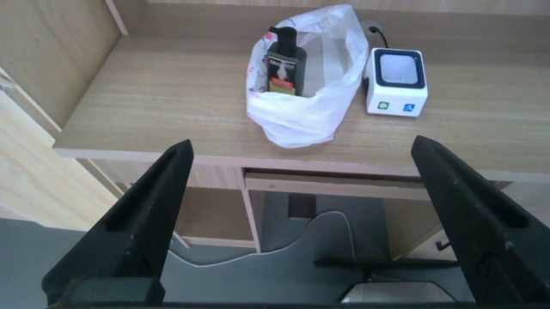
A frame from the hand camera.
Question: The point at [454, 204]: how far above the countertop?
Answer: Its height is 30.5 centimeters.

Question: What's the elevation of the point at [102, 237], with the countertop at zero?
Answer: Its height is 32.1 centimeters.

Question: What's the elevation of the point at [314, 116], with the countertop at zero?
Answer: It's 6.8 centimeters up.

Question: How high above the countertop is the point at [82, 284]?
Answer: Its height is 32.8 centimeters.

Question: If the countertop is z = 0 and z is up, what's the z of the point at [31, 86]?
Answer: Its height is 6.7 centimeters.

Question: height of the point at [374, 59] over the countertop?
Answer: Its height is 6.7 centimeters.

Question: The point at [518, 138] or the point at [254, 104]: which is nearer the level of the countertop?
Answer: It's the point at [518, 138].

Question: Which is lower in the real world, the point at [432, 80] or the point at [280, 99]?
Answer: The point at [432, 80] is lower.

